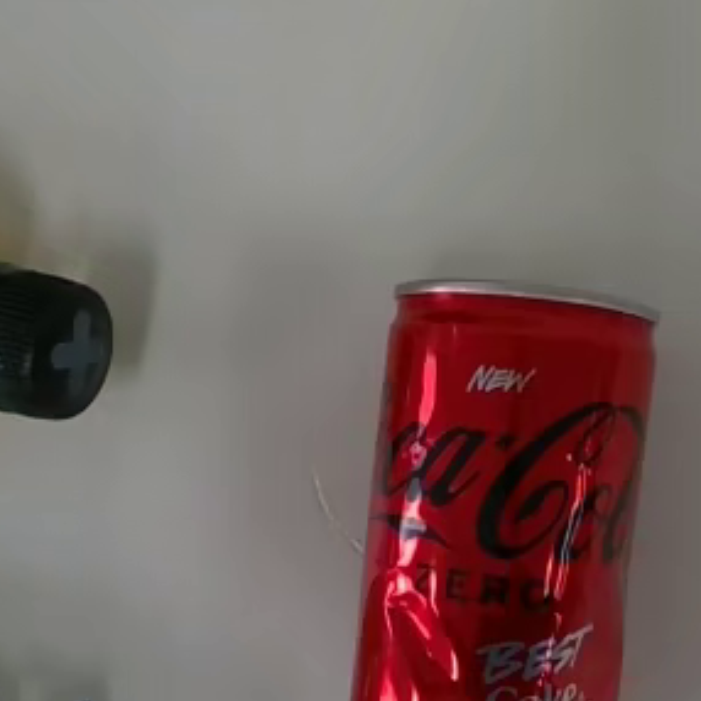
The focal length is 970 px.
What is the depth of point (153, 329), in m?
0.234
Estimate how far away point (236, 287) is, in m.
0.230
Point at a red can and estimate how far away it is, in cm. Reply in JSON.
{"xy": [498, 577], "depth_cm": 16.5}
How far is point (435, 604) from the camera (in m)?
0.168
